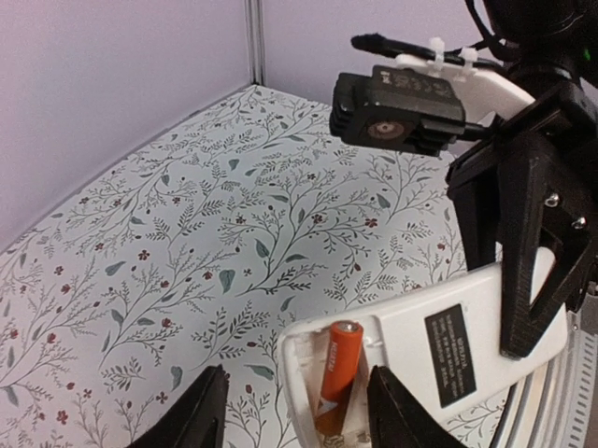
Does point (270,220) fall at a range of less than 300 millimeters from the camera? no
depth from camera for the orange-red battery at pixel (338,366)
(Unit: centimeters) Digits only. 9.0
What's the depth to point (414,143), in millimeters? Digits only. 133
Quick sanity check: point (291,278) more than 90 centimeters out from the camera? no
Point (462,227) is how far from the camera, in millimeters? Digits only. 143
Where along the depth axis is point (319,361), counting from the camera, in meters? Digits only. 0.100
